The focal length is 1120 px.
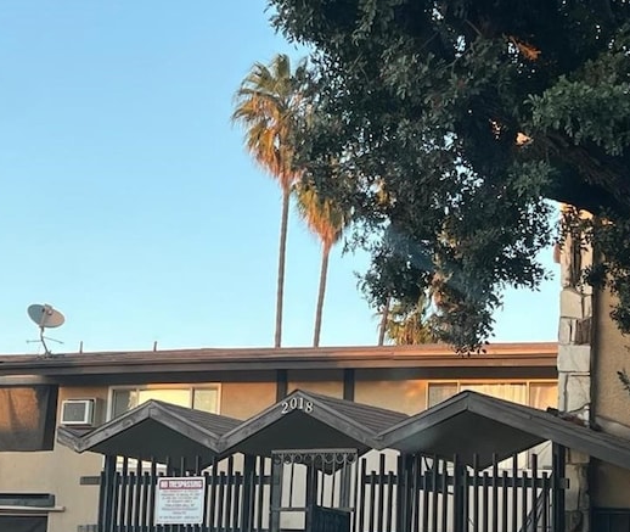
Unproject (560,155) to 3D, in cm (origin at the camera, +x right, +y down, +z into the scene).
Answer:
(205, -92, 933)

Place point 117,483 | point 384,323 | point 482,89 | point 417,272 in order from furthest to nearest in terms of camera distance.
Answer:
point 384,323 > point 117,483 > point 417,272 > point 482,89

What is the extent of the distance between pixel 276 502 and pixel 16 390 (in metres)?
8.91

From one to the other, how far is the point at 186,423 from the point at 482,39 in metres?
6.09

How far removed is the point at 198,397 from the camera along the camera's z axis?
18813 millimetres

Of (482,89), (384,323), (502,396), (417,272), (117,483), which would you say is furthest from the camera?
(384,323)

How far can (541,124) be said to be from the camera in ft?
27.9

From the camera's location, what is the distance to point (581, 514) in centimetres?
1331

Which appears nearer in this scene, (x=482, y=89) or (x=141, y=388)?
(x=482, y=89)

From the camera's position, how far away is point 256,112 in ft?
98.6

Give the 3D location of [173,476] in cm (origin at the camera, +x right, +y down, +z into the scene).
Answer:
(-173, 257, 1367)

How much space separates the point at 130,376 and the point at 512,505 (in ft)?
28.7

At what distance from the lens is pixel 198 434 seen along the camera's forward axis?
1294 centimetres

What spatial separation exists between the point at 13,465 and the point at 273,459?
837 cm

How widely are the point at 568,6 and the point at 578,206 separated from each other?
5.84 ft

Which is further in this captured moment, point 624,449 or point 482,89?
point 624,449

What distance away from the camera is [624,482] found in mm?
13456

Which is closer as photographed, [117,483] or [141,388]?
[117,483]

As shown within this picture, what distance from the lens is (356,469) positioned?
13.1 m

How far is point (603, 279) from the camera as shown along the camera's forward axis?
11397 mm

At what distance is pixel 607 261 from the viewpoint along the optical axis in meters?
11.0

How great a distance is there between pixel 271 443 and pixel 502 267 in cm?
437

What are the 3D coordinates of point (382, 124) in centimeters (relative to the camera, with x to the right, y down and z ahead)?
(60, -125, 996)
